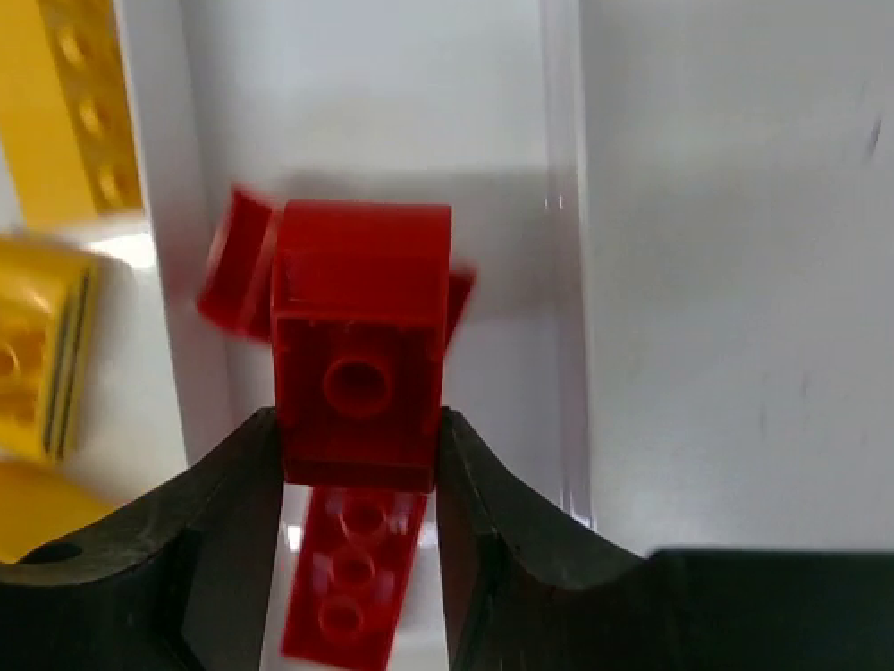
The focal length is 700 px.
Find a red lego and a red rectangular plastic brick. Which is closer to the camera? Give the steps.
Red lego: pixel (360, 539), depth ≈ 18.8 cm
Red rectangular plastic brick: pixel (360, 274), depth ≈ 12.7 cm
Comparison: 12.7 < 18.8
Closer: red rectangular plastic brick
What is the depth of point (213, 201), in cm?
19.3
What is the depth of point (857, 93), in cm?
17.7
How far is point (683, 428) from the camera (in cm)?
20.0
